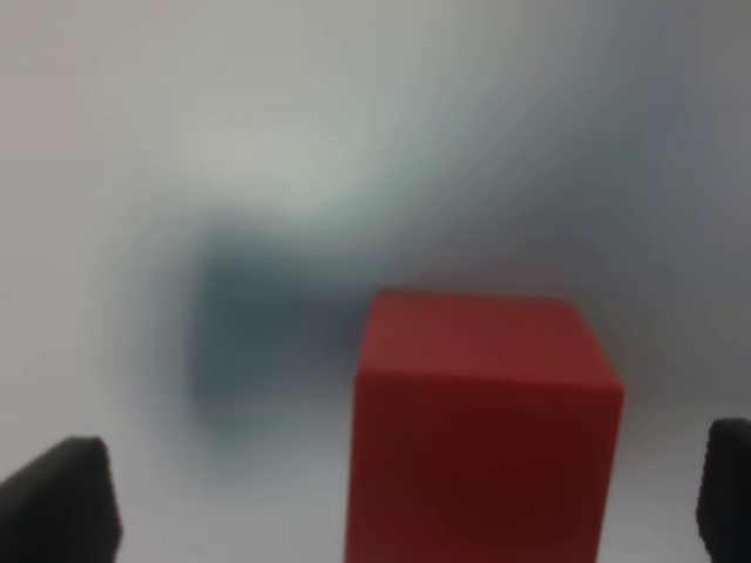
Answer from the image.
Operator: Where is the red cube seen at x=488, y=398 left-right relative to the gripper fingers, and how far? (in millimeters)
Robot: 12 mm to the right, roughly.
